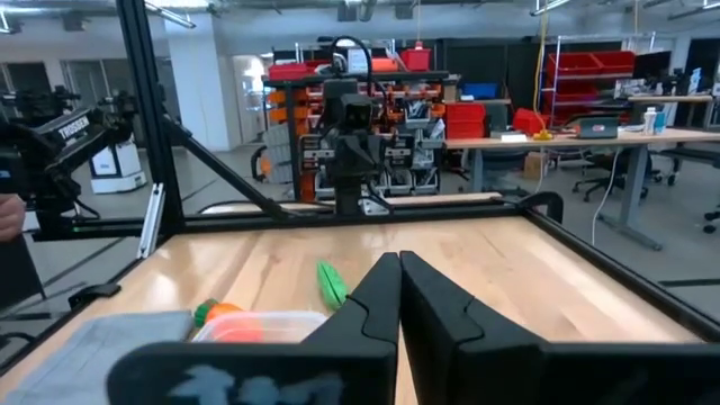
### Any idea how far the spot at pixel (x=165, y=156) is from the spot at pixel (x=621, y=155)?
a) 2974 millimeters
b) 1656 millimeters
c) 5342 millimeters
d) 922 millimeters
a) 2974 millimeters

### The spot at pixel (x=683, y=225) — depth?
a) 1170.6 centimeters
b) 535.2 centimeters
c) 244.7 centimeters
c) 244.7 centimeters

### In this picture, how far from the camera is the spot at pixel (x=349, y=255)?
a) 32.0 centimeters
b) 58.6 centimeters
b) 58.6 centimeters

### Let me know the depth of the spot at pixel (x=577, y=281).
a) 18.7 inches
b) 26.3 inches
a) 18.7 inches

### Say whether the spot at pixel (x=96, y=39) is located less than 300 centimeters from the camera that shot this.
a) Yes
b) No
b) No

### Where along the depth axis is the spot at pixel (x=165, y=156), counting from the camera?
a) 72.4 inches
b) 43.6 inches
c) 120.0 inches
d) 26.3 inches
d) 26.3 inches

